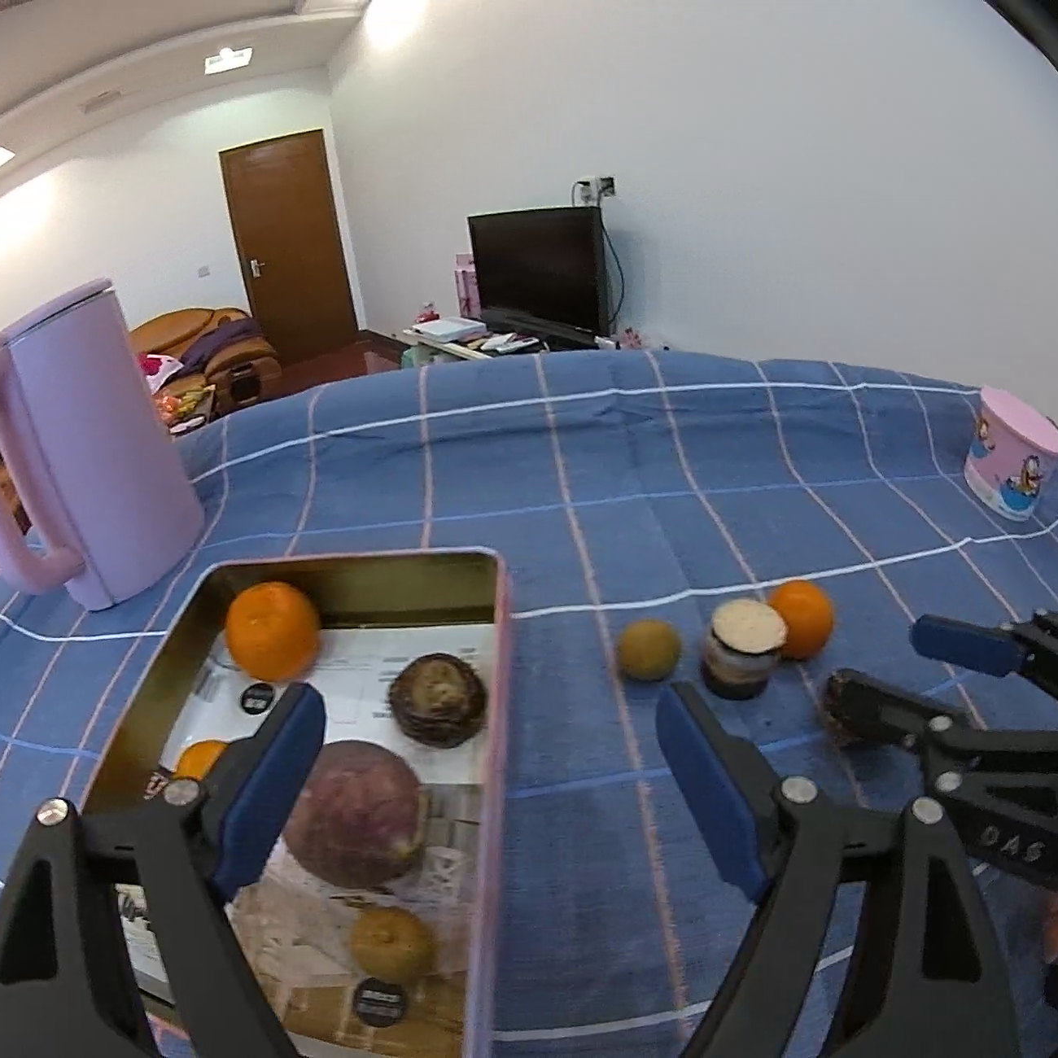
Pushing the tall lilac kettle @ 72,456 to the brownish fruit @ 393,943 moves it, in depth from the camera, closer
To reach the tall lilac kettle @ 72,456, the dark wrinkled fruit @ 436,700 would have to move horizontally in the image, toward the left.
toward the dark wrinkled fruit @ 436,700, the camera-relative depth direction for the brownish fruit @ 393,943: farther
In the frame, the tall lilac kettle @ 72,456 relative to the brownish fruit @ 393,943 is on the left.
